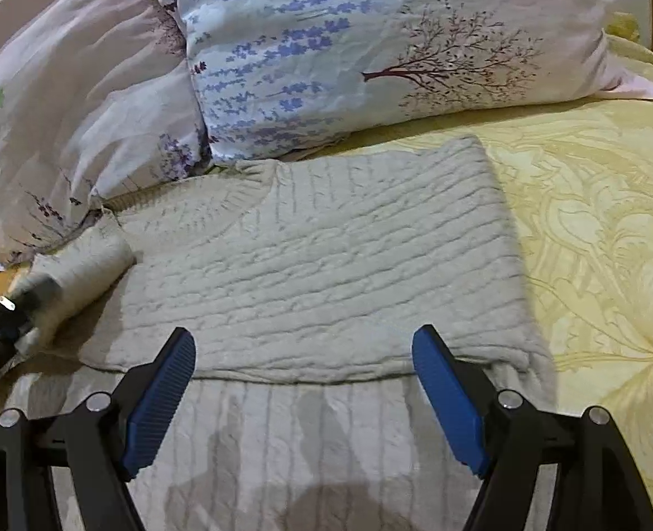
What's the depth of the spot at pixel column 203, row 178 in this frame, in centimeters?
It's roughly 30.6 centimeters from the lens.
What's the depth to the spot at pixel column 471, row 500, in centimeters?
That's 10.3 centimeters.
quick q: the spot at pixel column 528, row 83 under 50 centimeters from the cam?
Yep.
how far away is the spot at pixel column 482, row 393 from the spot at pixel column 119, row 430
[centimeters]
The distance is about 9.1 centimeters.
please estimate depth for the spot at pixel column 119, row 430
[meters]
The depth is 0.065 meters.
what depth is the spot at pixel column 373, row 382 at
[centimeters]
It's 14.9 centimeters away.
